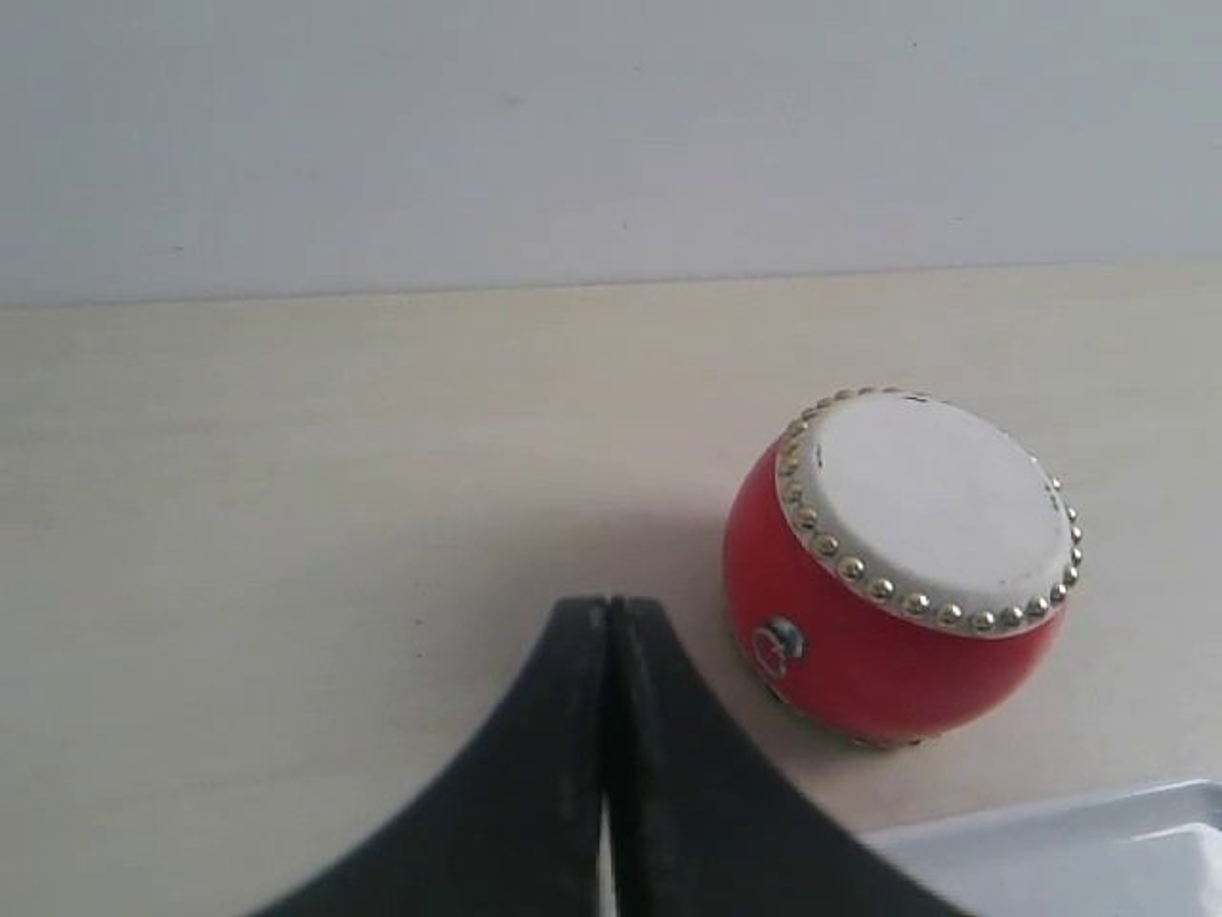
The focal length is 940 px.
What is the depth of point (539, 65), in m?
0.53
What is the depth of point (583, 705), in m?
0.09
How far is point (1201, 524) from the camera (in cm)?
56.4
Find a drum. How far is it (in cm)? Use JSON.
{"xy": [898, 568], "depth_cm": 35.5}
